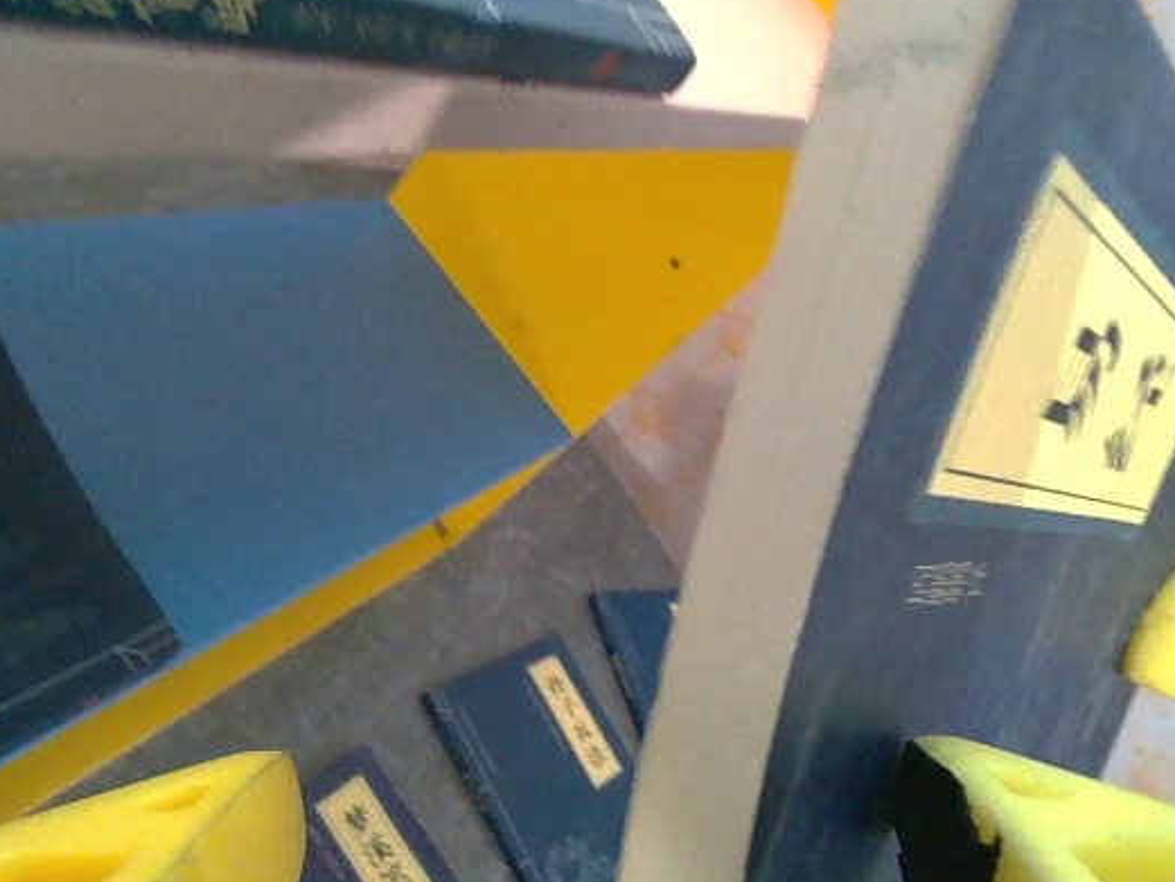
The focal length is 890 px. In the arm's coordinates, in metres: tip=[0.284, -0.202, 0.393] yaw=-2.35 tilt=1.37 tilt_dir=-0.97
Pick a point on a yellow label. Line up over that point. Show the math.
Yellow label: at (1094, 364)
Where the gripper would land: (606, 783)
Offset right in the picture ~ 0.019 m
Offset up in the picture ~ 0.032 m
Picture right, in the arm's axes = (cos(yaw), sin(yaw)) = (cos(-2.35), sin(-2.35)) = (-0.703, -0.711)
Picture up, in the arm's axes = (-sin(yaw), cos(yaw)) = (0.711, -0.703)
Move = offset right * picture right + offset up * picture up = 0.019 * (-0.703, -0.711) + 0.032 * (0.711, -0.703) = (0.009, -0.036) m
New position = tip + move = (0.284, -0.202) + (0.009, -0.036) = (0.293, -0.238) m
Length of the move = sqrt(0.009**2 + (-0.036)**2) = 0.037 m
Lined up before the move (within 0.02 m)? 0.037 >= 0.02, so no
